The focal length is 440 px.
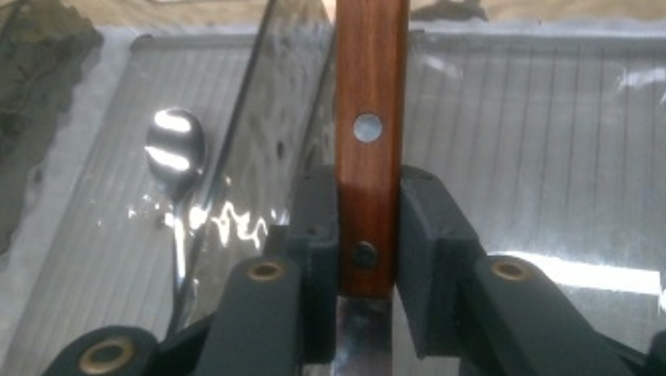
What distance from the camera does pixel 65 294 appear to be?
0.24 m

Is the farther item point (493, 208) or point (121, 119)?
point (121, 119)

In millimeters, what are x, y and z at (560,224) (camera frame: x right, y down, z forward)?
(98, 15, 190)

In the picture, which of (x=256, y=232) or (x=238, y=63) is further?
(x=238, y=63)

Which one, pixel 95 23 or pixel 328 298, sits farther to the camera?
pixel 95 23

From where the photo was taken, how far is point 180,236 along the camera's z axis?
0.24 metres

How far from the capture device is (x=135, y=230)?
0.24 metres

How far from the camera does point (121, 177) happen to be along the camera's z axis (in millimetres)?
261

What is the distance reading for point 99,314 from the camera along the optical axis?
0.760ft

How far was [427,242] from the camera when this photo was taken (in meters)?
0.07

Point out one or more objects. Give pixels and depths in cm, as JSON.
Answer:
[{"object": "utensil", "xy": [367, 81], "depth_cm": 8.0}, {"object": "spoon", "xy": [174, 145], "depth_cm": 23.2}]

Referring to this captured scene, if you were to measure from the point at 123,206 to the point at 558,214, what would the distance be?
0.748 feet

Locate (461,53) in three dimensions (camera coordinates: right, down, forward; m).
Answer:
(0.068, -0.072, 0.231)

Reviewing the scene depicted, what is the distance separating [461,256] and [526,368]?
23 millimetres

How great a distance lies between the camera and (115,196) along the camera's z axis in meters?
0.26

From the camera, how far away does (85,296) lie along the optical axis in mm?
238

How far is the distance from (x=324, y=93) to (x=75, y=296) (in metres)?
0.18

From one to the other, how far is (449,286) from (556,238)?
0.452 feet
